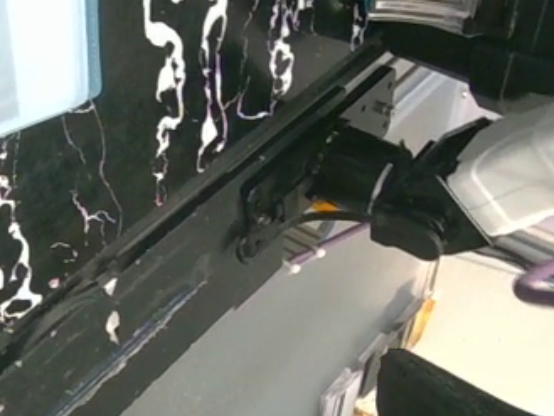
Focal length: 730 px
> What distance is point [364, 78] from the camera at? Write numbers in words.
Sixty-one centimetres
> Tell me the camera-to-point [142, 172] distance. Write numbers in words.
Forty-two centimetres
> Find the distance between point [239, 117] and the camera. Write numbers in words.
Forty-eight centimetres
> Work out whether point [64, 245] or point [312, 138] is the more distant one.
Point [312, 138]
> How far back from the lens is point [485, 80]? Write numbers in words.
Fifty-four centimetres
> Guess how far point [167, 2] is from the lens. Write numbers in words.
Thirty-eight centimetres
